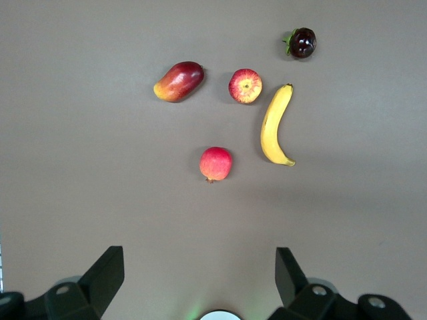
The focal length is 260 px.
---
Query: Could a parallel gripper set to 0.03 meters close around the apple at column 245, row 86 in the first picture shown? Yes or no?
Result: No
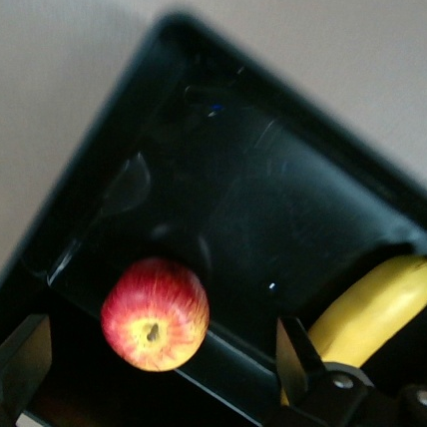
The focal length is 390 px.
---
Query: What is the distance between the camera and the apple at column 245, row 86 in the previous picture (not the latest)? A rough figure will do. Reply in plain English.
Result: From the lens, the apple at column 245, row 86 in the previous picture (not the latest) is about 0.55 meters away.
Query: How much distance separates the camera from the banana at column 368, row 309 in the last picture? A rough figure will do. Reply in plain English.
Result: As far as I can tell, the banana at column 368, row 309 in the last picture is 0.26 meters from the camera.
